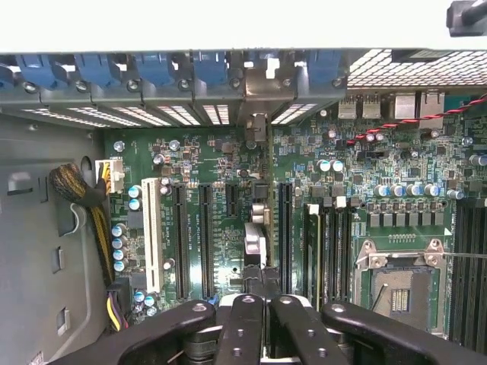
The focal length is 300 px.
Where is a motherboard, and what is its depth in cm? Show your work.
Location: (354, 201)
Edge pixels: (112, 232), (466, 223)
Size in the image = sqrt((466 - 112)^2 + (232 - 223)^2) = 354 px
Real size ≈ 28.0 cm
Depth = focal length * real size / size in the image = 300 * 28.0 / 354 = 23.7 cm
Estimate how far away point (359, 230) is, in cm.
23.8
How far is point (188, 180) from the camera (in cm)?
23.1
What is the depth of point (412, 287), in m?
0.243
